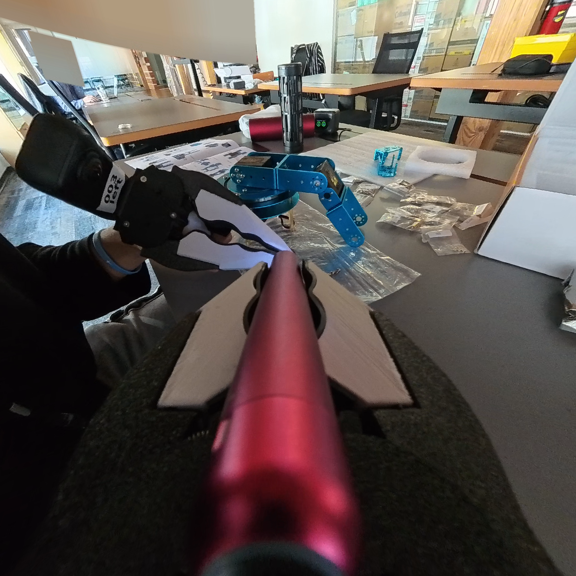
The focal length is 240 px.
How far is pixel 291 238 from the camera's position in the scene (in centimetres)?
36.5

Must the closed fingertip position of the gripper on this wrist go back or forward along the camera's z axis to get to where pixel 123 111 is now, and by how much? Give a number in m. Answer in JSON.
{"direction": "forward", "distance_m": 1.354}

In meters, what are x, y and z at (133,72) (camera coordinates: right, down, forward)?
(-3.036, -4.217, 4.734)

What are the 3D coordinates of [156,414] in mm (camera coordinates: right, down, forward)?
(-33, 32, 61)

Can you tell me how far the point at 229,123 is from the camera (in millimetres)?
1230

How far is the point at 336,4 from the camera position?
4000 mm

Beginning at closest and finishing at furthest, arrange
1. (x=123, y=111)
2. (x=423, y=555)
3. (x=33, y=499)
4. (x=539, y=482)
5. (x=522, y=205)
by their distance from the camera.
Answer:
(x=423, y=555), (x=539, y=482), (x=33, y=499), (x=522, y=205), (x=123, y=111)

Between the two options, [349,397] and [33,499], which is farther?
[33,499]

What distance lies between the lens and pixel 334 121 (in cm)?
74.9

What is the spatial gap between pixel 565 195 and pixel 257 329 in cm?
32.8

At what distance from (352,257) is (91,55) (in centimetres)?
681.8

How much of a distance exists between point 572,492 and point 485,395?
0.060 m

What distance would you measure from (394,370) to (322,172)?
275 millimetres

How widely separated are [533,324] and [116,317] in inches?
25.32

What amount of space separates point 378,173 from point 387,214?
16.5cm

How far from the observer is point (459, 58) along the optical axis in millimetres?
3149

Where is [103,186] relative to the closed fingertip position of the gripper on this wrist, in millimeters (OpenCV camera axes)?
(-138, -61, 30)

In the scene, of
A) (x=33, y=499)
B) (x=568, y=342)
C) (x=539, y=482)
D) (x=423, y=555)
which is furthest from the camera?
(x=568, y=342)

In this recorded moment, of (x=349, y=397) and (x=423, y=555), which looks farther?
(x=349, y=397)

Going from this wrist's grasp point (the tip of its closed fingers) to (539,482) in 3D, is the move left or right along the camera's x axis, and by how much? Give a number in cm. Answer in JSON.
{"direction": "right", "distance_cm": 15.7}

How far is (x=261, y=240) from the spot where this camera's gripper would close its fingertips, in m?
0.073

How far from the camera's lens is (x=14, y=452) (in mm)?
182

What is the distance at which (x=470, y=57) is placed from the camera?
3068 mm

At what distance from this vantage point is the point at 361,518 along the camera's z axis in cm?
4.1

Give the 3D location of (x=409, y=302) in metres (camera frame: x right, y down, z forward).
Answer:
(0.130, 0.016, 0.259)

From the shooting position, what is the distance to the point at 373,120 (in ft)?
5.891
